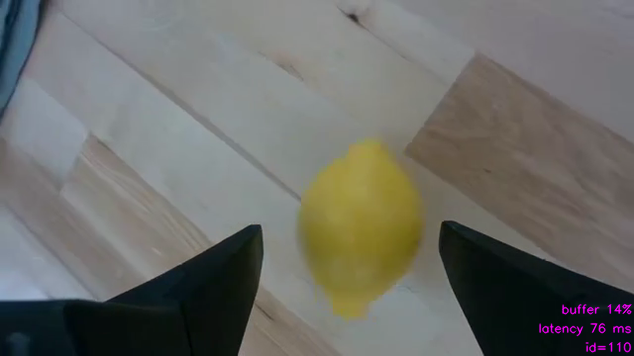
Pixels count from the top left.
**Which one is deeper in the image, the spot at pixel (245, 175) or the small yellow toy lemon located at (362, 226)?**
The spot at pixel (245, 175).

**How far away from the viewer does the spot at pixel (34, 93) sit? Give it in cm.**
About 19.1 centimeters.

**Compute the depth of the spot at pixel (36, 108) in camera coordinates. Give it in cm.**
About 19.1 centimeters.

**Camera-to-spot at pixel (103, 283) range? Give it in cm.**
About 18.0 centimeters.

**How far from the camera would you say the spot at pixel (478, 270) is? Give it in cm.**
About 8.4 centimeters.

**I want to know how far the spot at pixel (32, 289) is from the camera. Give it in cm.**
About 19.8 centimeters.

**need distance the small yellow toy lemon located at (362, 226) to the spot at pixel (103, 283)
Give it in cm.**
About 16.0 centimeters.

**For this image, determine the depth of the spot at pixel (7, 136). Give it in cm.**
About 19.9 centimeters.

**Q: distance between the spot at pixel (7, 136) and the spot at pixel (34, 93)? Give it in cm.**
About 3.6 centimeters.

